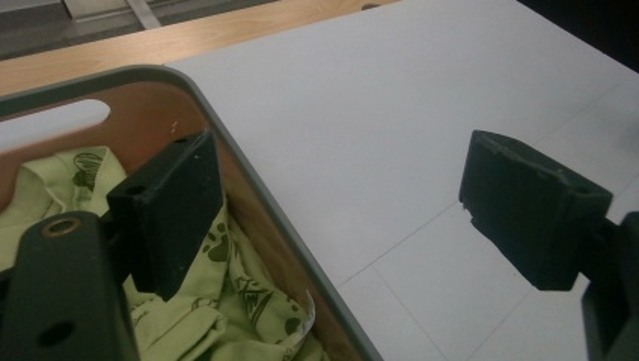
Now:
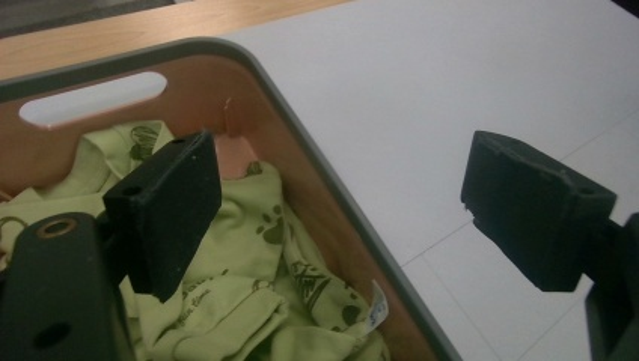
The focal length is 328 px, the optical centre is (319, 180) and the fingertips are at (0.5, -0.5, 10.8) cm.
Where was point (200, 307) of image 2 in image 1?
[137, 329]
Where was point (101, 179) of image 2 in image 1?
[43, 207]
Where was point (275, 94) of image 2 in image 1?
[211, 116]
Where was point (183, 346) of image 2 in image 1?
out of view
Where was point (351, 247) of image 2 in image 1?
[291, 260]
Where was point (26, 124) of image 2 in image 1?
out of view
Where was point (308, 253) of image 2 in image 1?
[252, 269]
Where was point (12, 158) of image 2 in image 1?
out of view
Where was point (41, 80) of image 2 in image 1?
out of view
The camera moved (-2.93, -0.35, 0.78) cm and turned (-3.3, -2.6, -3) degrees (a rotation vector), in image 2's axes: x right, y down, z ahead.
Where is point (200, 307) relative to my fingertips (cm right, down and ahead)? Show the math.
In image 1: (137, 329)
Lens distortion: small
With the camera's turn undone = (137, 329) rotated by (3.3, 2.6, 3) degrees = (153, 295)
Shift in x = 153 − 200 = -47 px
Pixels from centre = 153 − 319 = -166 px
Depth = (focal length × move right − pixels from centre × move ahead) ÷ shift = (328 × (-2.93) − (-166) × 0.78) ÷ (-47) = (-961.04 − (-129.48)) ÷ (-47) = -831.56 ÷ (-47) = 17.7 cm
Right of the camera = (x − centre x) × depth ÷ focal length = (200 − 319) × 17.7 ÷ 328 = -6.4 cm
Down from the camera = (y − centre y) × depth ÷ focal length = (307 − 180) × 17.7 ÷ 328 = 6.9 cm
From the fingertips = (right, down, depth) − fingertips = (-6.4, 6.9, 17.7) − (0.5, -0.5, 10.8) = (-6.9, 7.4, 6.9) cm
If I closed now, would that point be between the fingertips? no
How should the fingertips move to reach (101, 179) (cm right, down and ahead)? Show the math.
In image 1: (43, 207)
Lens distortion: small
With the camera's turn undone = (43, 207) rotated by (3.3, 2.6, 3) degrees = (67, 174)
Shift in x = 67 − 101 = -34 px
Pixels from centre = 67 − 319 = -252 px
Depth = (focal length × move right − pixels from centre × move ahead) ÷ shift = (328 × (-2.93) − (-252) × 0.78) ÷ (-34) = (-961.04 − (-196.56)) ÷ (-34) = -764.48 ÷ (-34) = 22.5 cm
Right of the camera = (x − centre x) × depth ÷ focal length = (101 − 319) × 22.5 ÷ 328 = -15.0 cm
Down from the camera = (y − centre y) × depth ÷ focal length = (179 − 180) × 22.5 ÷ 328 = -0.1 cm
From the fingertips = (right, down, depth) − fingertips = (-15.0, -0.1, 22.5) − (0.5, -0.5, 10.8) = (-15.5, 0.4, 11.7) cm
If I closed now, would that point be between the fingertips? no
